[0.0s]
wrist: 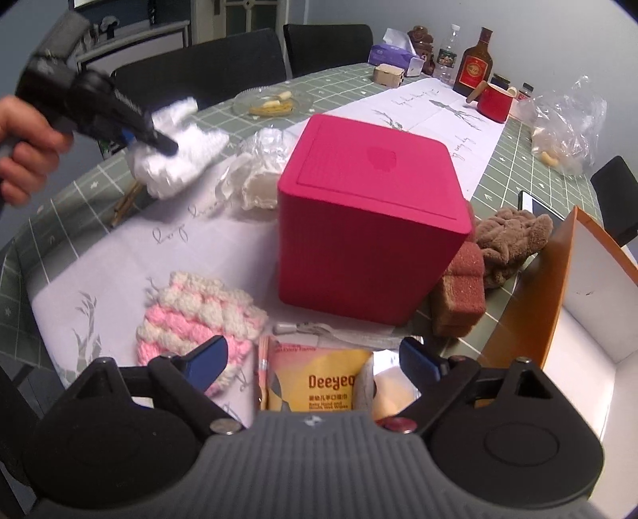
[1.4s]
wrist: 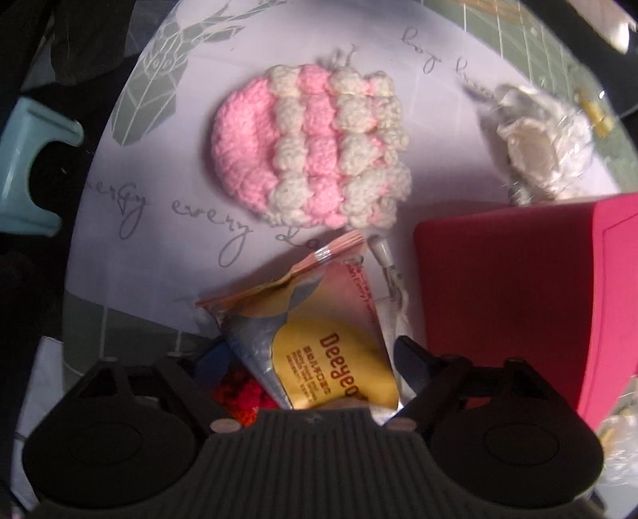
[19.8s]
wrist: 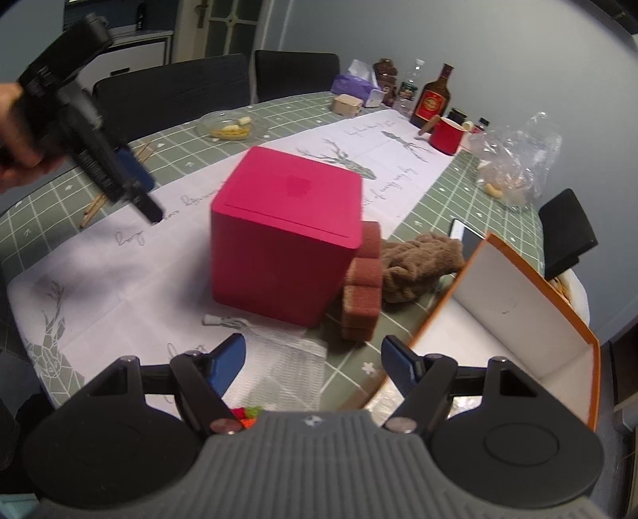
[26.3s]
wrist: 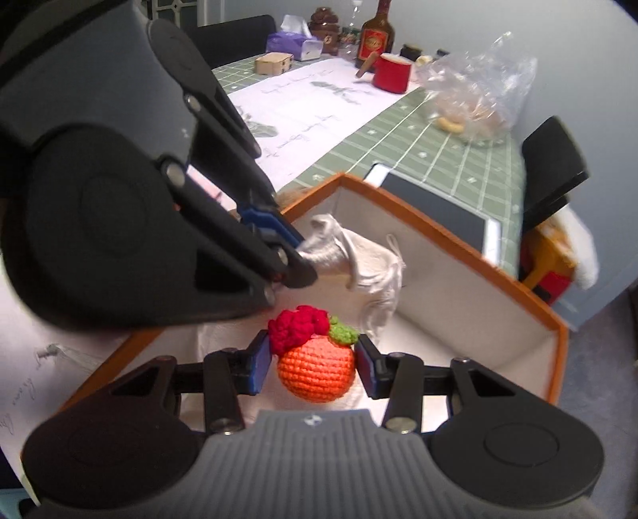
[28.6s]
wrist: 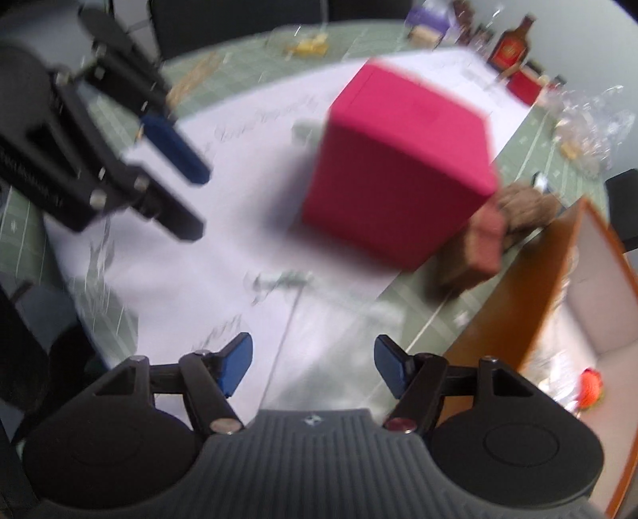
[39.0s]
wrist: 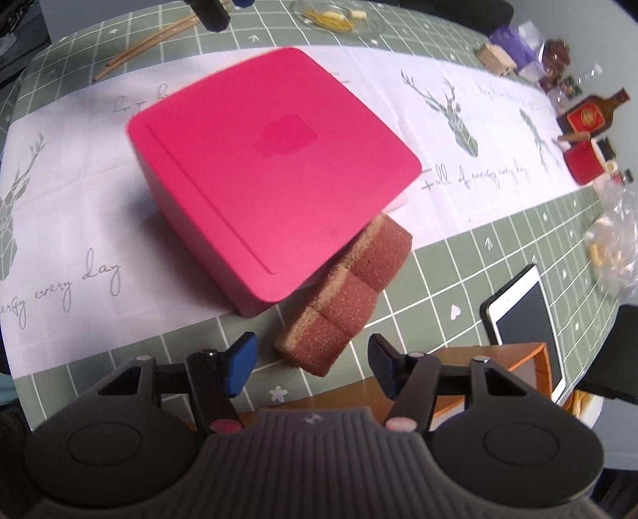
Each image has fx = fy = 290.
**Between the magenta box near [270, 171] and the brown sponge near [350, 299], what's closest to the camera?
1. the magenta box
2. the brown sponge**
1

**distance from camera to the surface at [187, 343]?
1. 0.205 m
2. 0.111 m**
1

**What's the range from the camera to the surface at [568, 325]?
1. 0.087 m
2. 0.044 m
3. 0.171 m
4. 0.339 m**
4

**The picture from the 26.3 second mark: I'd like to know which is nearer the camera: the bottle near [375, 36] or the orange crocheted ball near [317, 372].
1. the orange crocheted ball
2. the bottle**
1

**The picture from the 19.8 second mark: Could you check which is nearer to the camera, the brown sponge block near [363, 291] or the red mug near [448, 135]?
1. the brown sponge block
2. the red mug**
1

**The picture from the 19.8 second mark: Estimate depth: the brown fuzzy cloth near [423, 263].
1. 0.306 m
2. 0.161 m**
1

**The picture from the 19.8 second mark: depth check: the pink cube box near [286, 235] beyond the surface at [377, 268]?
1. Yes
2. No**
2

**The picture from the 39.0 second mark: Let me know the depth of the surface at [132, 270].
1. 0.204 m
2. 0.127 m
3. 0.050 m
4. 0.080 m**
1

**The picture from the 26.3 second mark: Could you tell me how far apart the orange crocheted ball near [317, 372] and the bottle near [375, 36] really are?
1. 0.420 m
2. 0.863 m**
2

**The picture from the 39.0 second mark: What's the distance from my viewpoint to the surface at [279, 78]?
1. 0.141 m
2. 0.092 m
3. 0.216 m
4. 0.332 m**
1

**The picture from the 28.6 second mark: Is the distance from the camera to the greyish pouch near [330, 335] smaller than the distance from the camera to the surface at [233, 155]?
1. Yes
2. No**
1

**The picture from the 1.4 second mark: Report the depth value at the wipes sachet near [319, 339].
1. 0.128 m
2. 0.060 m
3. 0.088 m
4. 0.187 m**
1

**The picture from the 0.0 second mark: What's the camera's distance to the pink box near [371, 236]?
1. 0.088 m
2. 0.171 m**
2

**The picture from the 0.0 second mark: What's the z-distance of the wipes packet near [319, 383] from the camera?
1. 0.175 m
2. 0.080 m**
1

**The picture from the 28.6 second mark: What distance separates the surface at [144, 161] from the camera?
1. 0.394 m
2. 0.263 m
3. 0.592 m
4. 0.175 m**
2

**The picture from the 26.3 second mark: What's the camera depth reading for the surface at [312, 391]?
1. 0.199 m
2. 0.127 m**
2

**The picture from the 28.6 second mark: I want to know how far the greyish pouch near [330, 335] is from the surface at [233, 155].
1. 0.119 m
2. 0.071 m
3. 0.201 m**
3

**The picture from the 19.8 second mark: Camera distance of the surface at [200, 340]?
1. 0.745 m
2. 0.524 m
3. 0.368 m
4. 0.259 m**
4

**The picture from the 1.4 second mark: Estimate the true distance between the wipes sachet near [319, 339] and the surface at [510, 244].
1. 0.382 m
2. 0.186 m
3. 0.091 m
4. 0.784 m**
3

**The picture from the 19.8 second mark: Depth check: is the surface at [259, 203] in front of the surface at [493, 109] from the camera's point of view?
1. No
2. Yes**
2

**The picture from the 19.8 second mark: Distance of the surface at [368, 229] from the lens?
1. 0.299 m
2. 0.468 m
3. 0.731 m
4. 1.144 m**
1

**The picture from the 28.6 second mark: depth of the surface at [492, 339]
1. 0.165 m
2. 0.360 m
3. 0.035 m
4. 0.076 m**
1

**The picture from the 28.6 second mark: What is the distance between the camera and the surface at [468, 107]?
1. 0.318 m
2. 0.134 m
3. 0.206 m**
3

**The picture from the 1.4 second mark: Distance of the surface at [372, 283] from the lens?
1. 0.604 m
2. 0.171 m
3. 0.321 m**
2

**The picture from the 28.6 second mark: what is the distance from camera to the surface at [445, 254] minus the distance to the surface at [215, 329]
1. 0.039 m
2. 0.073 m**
1

